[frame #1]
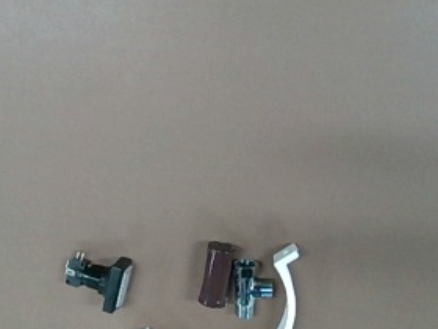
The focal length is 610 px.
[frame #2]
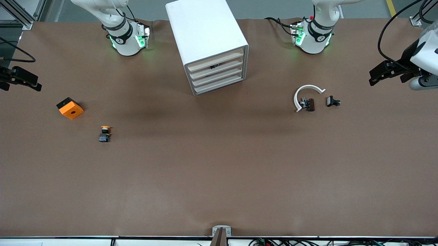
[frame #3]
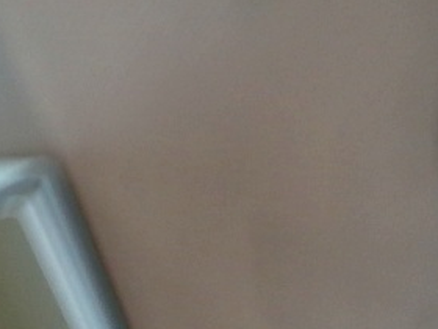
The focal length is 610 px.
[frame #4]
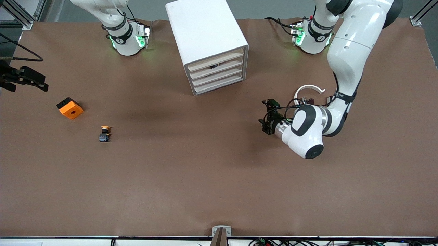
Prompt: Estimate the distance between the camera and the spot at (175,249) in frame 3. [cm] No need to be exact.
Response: 32cm.

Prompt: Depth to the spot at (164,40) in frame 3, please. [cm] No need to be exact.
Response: 25cm.

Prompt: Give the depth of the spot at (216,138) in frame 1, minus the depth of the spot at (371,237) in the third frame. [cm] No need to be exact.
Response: 38cm.

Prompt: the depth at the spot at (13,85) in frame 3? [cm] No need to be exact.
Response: 38cm.

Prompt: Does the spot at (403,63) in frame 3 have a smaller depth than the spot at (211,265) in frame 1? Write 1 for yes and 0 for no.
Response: 1

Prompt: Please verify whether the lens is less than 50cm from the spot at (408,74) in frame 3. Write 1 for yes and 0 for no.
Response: 1

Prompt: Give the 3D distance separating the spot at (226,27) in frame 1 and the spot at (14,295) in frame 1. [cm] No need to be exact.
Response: 35cm.

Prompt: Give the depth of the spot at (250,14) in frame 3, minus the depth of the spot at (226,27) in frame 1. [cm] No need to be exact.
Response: -36cm.

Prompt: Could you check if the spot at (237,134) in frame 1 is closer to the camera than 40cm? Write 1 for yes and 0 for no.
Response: 0

